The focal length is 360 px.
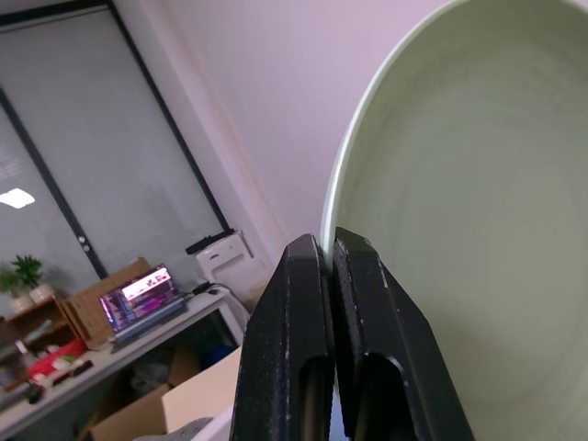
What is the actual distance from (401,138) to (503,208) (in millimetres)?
51

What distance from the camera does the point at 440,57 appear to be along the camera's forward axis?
0.386 feet

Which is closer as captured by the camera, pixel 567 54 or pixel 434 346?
pixel 434 346

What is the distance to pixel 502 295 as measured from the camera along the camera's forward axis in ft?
0.427

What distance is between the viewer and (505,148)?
0.139 metres

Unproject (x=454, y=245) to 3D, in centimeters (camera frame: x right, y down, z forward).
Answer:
(5.7, 0.9, 12.4)

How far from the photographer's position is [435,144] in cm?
12.6

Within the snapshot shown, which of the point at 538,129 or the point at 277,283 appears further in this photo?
the point at 538,129

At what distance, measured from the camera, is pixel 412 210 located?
120 millimetres

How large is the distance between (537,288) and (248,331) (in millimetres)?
124

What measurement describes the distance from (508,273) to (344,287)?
91 mm

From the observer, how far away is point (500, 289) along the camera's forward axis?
0.130m

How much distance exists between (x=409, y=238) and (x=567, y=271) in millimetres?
75

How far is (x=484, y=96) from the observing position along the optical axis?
135mm

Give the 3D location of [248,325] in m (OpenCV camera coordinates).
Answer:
(-0.007, 0.019, 0.066)

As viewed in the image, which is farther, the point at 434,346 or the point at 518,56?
the point at 518,56

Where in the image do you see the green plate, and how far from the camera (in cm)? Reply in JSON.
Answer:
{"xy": [458, 230], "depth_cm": 12.5}

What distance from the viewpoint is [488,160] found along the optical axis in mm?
135
